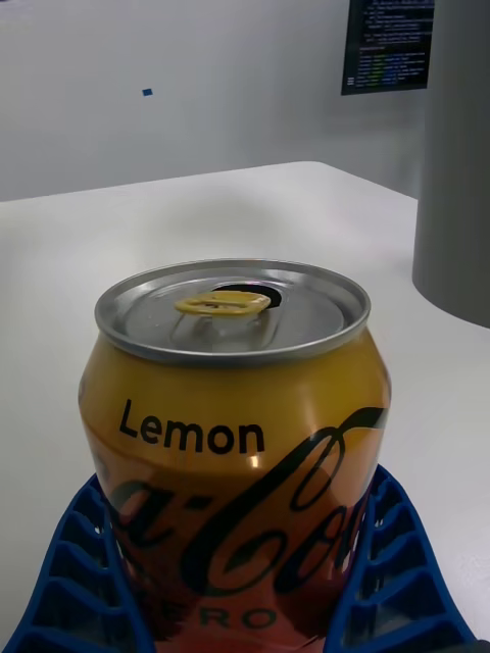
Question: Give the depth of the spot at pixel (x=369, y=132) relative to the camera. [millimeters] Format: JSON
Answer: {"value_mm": 1691}

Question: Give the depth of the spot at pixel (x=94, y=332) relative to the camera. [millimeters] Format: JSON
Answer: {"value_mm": 320}

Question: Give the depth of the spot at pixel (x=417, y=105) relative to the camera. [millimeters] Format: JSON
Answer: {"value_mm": 1685}

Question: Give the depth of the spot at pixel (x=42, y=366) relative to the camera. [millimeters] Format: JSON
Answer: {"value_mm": 281}

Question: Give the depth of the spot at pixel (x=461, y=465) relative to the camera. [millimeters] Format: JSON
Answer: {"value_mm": 200}

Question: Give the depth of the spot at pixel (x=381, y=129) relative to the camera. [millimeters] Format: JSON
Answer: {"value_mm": 1697}

